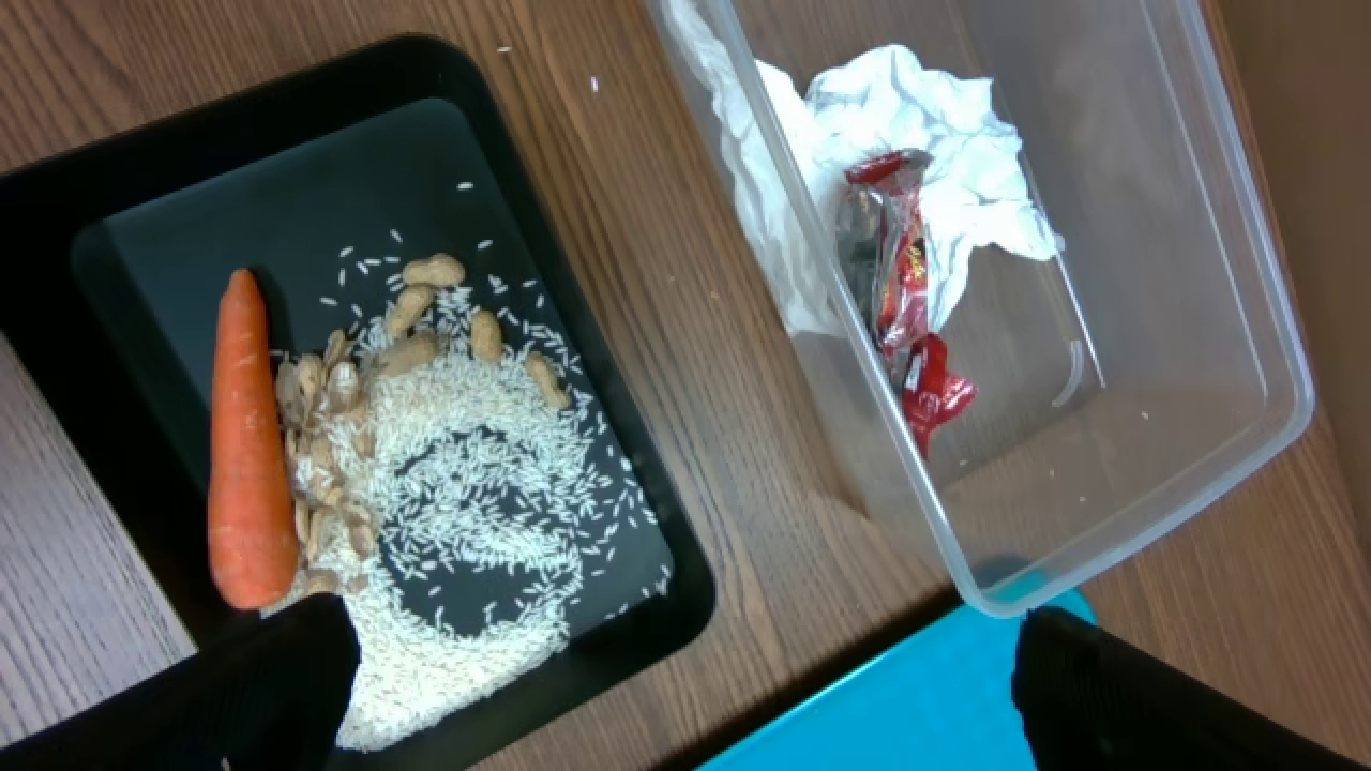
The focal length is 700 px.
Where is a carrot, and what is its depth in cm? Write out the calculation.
Position in the image: (253, 547)
Edge pixels: (229, 282), (258, 606)
Span in pixels = sqrt((258 - 229)^2 + (606 - 282)^2) = 325 px
Actual span: about 13.0 cm
Depth = focal length * actual span / span in pixels = 700 * 13.0 / 325 = 28.0 cm
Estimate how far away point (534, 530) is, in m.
0.320
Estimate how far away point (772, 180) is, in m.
0.295
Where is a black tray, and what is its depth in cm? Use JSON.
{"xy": [116, 356], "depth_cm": 27.7}
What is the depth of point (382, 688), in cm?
30.5
